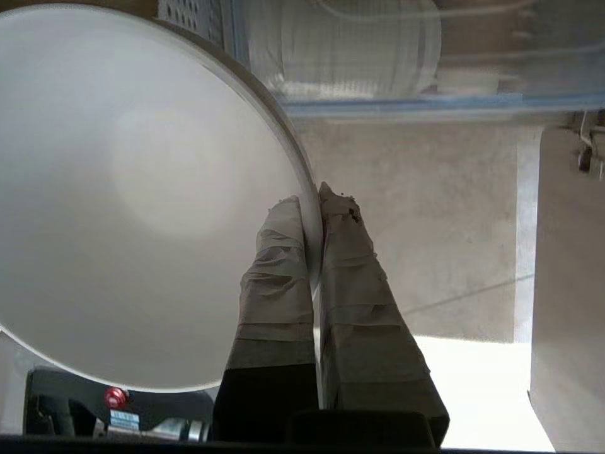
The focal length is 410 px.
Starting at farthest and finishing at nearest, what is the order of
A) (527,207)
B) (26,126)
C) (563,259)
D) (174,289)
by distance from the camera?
1. (527,207)
2. (563,259)
3. (174,289)
4. (26,126)

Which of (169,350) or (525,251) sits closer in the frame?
(169,350)

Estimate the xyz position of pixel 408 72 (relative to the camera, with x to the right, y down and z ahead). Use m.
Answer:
(0.080, -0.117, 0.313)

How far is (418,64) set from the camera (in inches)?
12.28

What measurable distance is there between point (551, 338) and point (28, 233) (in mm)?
603

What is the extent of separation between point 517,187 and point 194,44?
0.608 meters

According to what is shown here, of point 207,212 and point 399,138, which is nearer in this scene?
point 207,212

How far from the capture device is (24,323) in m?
0.131

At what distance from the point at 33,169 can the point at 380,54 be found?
0.261 metres

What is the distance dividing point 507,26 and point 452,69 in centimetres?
4.8

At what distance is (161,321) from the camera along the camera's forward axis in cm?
15.0

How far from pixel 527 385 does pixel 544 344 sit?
148mm

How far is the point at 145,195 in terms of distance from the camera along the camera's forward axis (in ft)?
0.513

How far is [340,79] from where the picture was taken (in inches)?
12.58

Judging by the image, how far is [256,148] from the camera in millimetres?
137

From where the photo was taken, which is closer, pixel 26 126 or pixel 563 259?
pixel 26 126

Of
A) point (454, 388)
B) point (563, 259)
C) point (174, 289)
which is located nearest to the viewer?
point (174, 289)

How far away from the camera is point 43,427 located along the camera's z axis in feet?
1.868

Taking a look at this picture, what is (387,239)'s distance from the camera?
649 millimetres

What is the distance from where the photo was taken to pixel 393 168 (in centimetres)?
62.3

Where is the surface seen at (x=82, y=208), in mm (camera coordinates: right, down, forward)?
(-83, -7, 149)

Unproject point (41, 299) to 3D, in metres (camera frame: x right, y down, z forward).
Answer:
(-0.092, 0.025, 0.137)

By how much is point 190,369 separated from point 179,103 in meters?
0.090
